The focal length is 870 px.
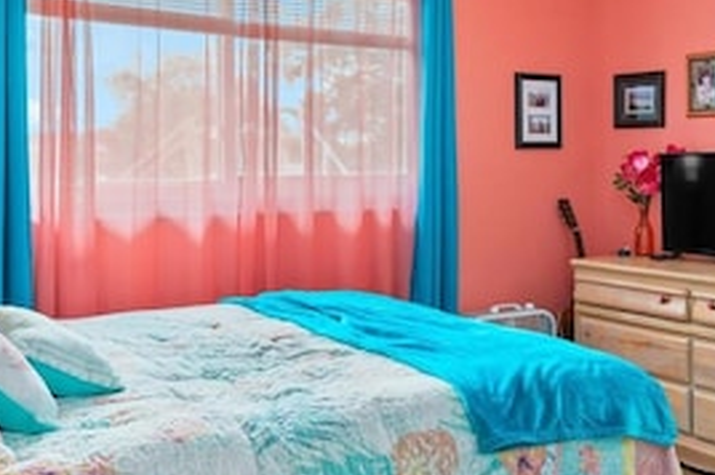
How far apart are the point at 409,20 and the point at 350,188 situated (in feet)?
2.81

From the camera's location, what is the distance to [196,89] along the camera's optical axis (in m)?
3.55

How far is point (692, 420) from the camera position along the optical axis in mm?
3546

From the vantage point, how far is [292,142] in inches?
148

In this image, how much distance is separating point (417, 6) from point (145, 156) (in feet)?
4.79

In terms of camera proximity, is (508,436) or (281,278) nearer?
(508,436)

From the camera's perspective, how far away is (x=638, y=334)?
3757mm

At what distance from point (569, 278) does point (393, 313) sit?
2050 mm

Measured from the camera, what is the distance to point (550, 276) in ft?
15.2

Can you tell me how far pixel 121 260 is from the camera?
3476mm

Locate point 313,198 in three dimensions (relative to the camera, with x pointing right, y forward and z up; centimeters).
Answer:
(-18, 382, 17)

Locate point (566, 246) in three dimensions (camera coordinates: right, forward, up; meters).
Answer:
(1.16, 4.69, -0.05)

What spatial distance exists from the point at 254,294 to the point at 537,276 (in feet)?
5.39

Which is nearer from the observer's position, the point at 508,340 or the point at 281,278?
the point at 508,340

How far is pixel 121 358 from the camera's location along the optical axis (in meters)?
2.47

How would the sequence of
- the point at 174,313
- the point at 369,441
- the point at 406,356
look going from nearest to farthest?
the point at 369,441 < the point at 406,356 < the point at 174,313

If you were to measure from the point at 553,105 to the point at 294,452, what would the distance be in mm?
3167

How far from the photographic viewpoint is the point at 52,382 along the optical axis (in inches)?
83.0

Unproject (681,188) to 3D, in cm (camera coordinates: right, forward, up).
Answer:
(151, 387, 23)

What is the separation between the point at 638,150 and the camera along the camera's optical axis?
423 cm

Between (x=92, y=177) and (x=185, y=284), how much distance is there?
1.85ft

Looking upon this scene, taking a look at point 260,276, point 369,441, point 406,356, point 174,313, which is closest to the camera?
point 369,441

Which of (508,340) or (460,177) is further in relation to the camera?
(460,177)
